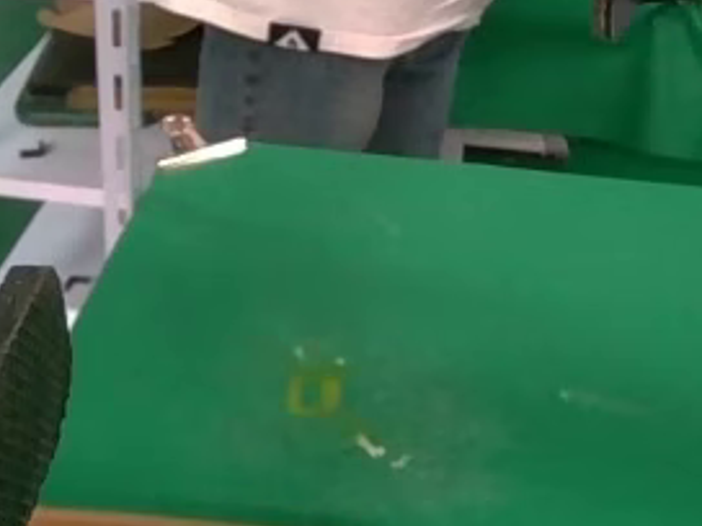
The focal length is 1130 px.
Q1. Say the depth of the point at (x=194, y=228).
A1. 82 centimeters

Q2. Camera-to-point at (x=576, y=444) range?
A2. 66 centimeters

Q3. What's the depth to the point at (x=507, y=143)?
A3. 146 centimeters

